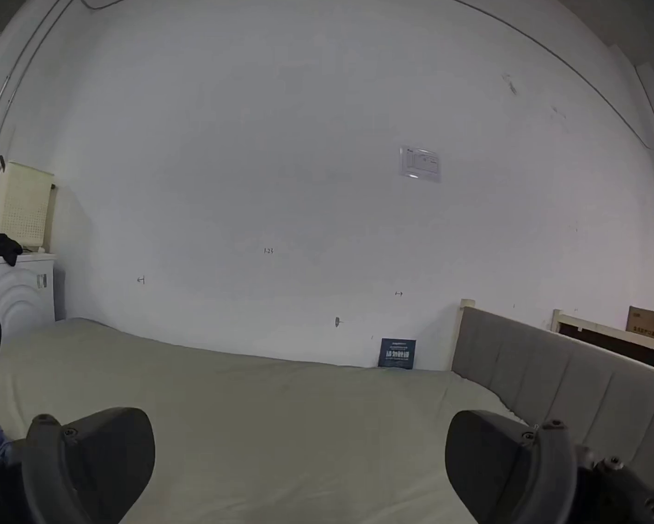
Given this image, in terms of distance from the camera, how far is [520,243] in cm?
124.8

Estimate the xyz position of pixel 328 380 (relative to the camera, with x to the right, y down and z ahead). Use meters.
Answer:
(0.012, 0.430, 0.891)

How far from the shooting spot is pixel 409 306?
118.5 cm

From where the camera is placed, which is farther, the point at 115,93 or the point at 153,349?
the point at 115,93

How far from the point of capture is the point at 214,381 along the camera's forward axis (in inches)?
29.25

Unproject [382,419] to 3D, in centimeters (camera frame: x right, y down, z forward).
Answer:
(16.6, 44.3, 65.1)

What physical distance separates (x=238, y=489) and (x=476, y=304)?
1.301 metres

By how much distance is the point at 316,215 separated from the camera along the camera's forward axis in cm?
115.1

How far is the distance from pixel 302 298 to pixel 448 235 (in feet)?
2.493

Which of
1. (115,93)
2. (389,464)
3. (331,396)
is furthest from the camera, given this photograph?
(115,93)

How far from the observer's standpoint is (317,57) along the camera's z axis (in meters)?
1.154

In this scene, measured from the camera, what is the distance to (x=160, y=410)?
0.510m

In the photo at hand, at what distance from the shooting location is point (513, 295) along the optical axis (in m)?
1.244

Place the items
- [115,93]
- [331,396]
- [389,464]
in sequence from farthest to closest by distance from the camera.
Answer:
[115,93], [331,396], [389,464]

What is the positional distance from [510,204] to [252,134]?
4.631 feet

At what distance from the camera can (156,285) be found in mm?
1080

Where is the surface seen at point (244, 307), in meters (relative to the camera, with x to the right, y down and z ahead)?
(-0.366, 0.199, 1.117)

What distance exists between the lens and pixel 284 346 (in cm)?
113.1

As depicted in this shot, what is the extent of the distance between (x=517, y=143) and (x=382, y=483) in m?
1.811

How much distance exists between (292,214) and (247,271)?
322mm

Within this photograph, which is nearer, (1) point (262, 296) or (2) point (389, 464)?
(2) point (389, 464)

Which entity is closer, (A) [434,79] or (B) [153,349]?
(B) [153,349]

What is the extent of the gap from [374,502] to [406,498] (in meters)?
0.067
